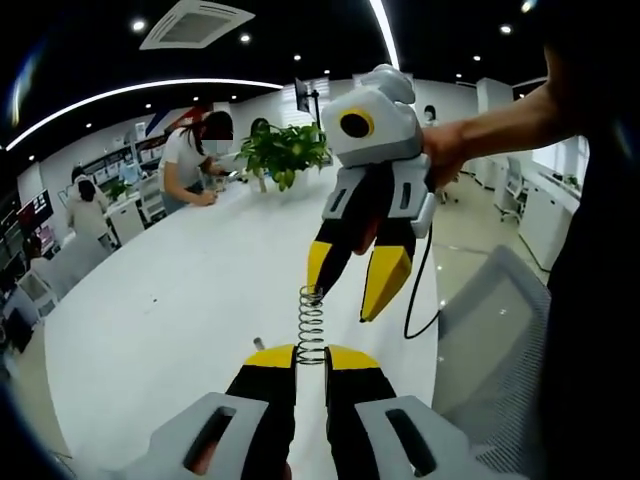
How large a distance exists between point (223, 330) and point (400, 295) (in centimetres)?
32.8

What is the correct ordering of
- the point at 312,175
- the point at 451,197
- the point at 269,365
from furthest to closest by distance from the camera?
the point at 451,197
the point at 312,175
the point at 269,365

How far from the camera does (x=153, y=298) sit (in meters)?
0.40

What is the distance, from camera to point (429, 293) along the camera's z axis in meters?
0.36

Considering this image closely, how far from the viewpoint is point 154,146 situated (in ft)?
11.86

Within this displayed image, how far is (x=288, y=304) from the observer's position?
0.38 m

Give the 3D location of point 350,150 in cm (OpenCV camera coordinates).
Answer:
(3.0, -8.4, 16.4)

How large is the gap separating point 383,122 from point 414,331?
0.30 m

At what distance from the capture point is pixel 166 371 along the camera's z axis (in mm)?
247

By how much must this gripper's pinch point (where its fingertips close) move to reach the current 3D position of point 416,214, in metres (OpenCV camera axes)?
(0.062, -0.081, 0.010)

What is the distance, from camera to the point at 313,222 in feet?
2.16

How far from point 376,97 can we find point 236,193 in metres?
1.09

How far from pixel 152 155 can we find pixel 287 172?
17.069 ft

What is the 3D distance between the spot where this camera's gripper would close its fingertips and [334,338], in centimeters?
20.9

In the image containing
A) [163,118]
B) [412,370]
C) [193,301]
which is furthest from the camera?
[163,118]

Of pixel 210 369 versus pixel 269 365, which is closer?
pixel 269 365

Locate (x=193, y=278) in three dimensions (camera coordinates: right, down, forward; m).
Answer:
(-0.305, 0.073, 0.464)

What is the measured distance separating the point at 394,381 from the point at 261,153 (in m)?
0.78

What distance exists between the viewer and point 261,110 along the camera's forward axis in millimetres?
5335

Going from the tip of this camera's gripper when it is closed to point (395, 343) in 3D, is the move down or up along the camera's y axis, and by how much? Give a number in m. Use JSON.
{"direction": "down", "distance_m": 0.085}

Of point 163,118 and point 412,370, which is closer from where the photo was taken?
point 412,370

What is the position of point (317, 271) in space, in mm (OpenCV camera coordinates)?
(1, 16, 150)

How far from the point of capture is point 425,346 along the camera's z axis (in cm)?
26.7

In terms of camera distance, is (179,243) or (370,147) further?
(179,243)

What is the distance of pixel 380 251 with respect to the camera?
0.416ft

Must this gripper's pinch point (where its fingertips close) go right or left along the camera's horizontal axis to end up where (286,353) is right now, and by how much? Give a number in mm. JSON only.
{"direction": "left", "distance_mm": 18}

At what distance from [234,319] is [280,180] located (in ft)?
1.84
